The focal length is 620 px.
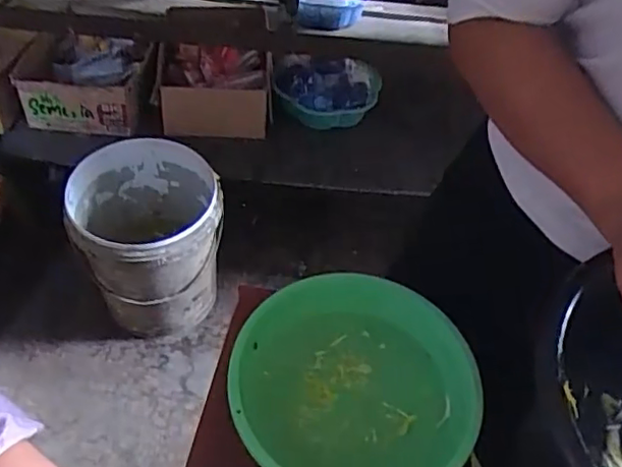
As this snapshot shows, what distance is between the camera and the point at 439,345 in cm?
62.8

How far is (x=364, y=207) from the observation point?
4.923ft

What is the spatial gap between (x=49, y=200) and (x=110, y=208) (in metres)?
0.15

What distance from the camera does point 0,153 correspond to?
1388 mm

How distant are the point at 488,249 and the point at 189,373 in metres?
0.74

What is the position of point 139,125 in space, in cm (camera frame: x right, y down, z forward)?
(-38.0, -24.0, 137.3)

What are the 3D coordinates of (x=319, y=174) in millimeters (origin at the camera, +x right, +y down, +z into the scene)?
(19, -139, 1469)

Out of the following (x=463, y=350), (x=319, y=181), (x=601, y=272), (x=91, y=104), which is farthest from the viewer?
(x=319, y=181)

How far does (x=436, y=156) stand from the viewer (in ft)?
4.80

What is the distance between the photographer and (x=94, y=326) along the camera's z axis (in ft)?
4.66

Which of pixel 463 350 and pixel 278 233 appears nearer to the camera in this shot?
pixel 463 350

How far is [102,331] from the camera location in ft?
4.66

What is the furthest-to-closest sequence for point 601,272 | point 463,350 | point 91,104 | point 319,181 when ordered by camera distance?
point 319,181
point 91,104
point 463,350
point 601,272

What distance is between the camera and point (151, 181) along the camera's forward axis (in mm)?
1388

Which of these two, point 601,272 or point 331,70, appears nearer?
point 601,272

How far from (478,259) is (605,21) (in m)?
1.02

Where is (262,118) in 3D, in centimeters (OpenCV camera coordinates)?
(-11.1, -25.9, 140.3)

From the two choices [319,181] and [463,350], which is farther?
[319,181]

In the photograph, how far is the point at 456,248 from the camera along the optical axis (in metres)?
1.48

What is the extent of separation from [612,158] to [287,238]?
110.9 centimetres

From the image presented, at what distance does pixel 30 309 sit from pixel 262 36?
809 millimetres

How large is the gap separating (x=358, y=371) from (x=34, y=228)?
41.97 inches

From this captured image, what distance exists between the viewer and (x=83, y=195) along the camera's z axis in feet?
4.29
